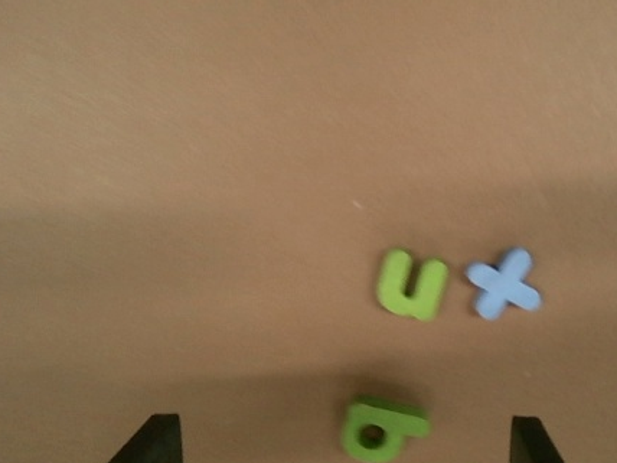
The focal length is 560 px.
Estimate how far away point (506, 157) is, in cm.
21.4
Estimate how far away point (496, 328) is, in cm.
22.3
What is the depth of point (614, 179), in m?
0.217
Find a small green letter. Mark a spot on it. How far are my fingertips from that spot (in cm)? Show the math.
Where the fingertips would meet: at (345, 448), depth ≈ 16.4 cm
Small green letter: at (420, 303), depth ≈ 21.2 cm
Forward = object depth - fingertip depth = 21.2 - 16.4 = 4.8 cm
Right of the fingertips ≈ 2.5 cm
Down from the fingertips ≈ -3.7 cm
Distance = √(forward² + right² + down²) = √(4.8² + 2.5² + (-3.7)²) = 6.6 cm
